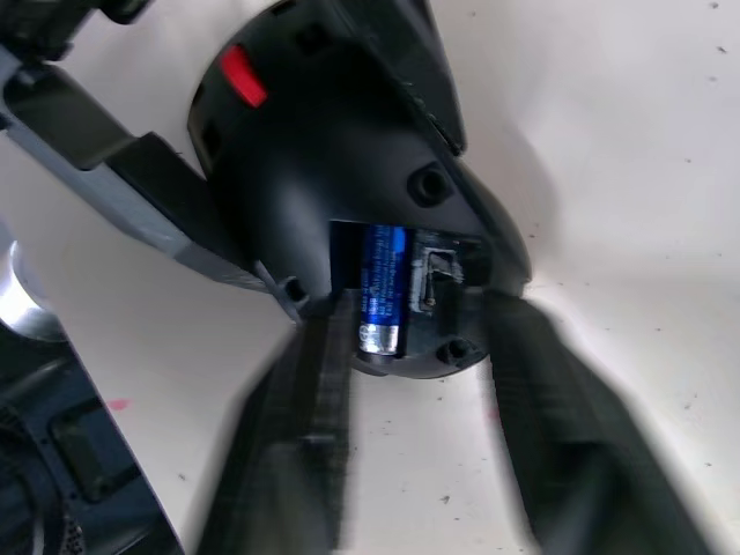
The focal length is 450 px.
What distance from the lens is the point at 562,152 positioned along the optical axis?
11.3 cm

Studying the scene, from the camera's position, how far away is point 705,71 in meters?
0.104

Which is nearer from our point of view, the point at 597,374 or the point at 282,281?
the point at 597,374

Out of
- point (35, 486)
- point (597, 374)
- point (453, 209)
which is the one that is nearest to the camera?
point (597, 374)

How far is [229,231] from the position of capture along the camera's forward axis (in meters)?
0.114

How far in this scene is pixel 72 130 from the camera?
0.322ft

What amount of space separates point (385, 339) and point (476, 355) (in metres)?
0.024

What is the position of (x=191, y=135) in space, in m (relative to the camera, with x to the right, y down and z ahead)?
(-0.049, -0.038, 0.125)

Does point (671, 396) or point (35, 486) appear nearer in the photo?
point (671, 396)

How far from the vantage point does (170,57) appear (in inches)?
5.55

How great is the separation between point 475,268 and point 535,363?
3.7 centimetres

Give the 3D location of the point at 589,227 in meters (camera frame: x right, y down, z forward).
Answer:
(0.055, -0.012, 0.114)

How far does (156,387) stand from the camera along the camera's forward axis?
0.157 metres

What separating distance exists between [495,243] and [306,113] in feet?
0.168

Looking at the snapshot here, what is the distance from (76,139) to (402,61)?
7.1cm

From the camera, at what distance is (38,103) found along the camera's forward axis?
0.095 metres

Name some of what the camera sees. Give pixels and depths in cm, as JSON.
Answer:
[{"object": "battery", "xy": [379, 289], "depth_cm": 10.8}]

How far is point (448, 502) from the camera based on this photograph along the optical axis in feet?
0.432
